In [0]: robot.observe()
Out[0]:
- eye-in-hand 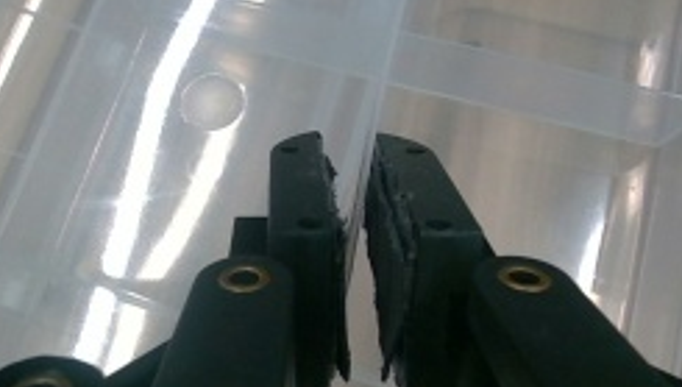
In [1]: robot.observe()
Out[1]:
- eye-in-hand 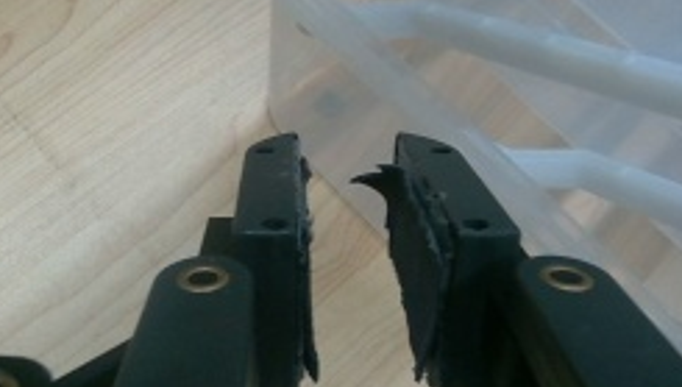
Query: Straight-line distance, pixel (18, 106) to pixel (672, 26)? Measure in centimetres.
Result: 31.8
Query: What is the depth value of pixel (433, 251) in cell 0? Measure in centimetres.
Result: 8.1
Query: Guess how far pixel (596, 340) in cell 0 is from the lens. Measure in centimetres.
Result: 6.4
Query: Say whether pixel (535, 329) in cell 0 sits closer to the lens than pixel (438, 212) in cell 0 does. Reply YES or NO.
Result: YES
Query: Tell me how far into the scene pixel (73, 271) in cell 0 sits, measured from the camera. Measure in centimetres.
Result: 26.7
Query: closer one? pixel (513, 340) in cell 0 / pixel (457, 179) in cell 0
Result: pixel (513, 340) in cell 0
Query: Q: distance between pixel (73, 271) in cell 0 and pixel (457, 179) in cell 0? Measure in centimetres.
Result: 18.5
